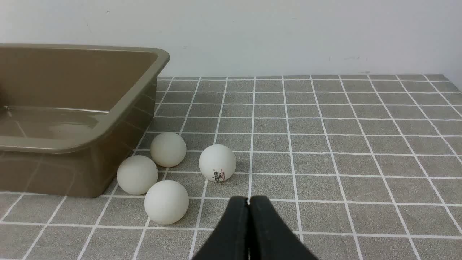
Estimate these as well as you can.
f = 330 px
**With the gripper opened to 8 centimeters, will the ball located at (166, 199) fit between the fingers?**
Yes

